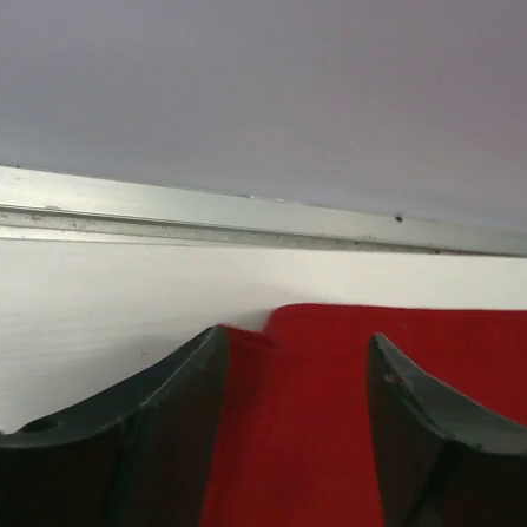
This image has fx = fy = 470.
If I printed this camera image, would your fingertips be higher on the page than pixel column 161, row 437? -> yes
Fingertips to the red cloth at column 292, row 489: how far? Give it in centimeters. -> 11.9 centimeters
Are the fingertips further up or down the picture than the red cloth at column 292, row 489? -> up
